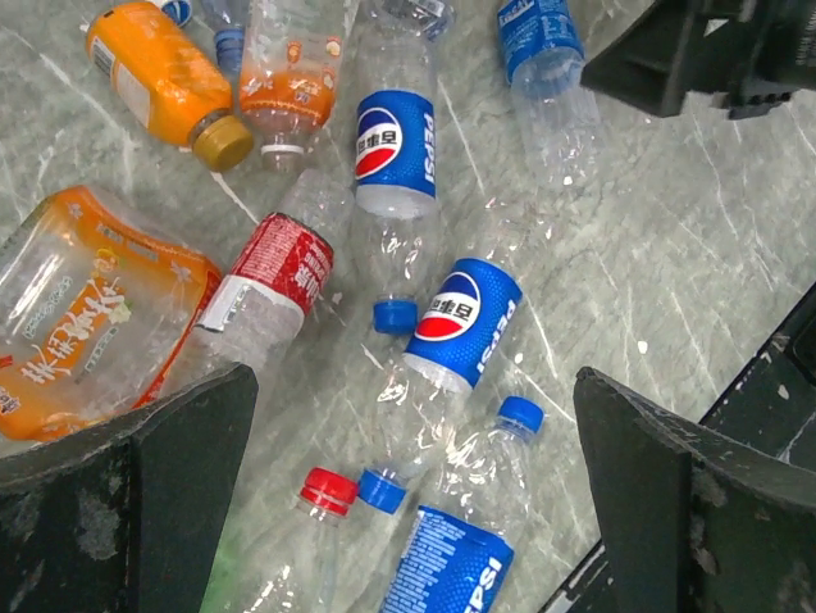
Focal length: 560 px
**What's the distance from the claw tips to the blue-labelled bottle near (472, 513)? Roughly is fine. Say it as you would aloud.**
Twenty-four centimetres

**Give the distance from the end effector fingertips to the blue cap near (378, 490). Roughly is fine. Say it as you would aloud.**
Twenty-one centimetres

